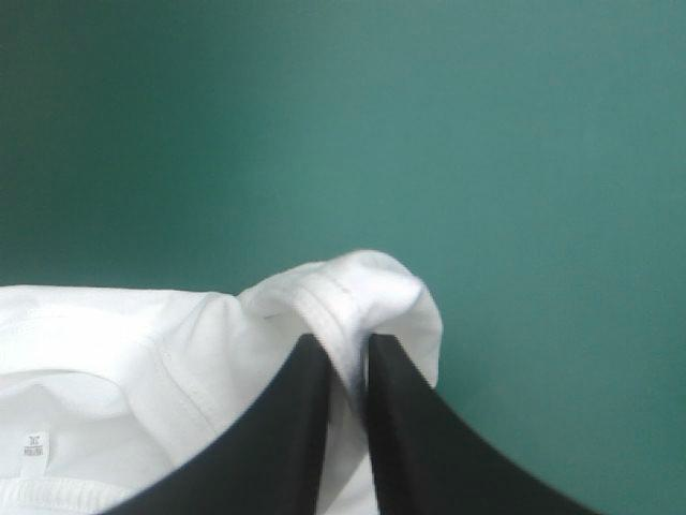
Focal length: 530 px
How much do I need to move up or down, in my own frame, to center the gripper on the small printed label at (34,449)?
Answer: 0.065 m down
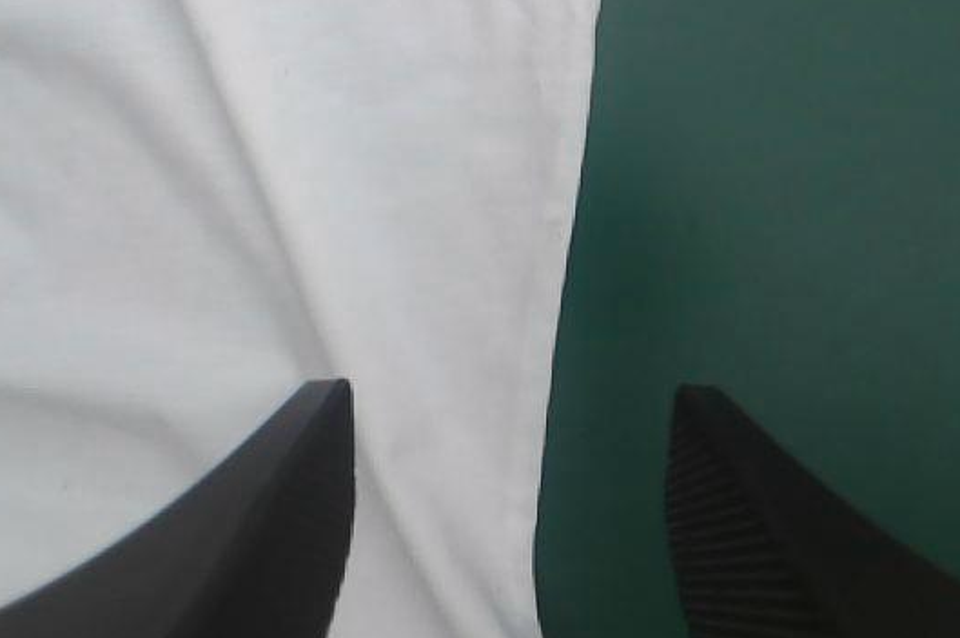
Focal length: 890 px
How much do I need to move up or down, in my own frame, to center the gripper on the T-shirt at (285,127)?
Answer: 0.003 m up
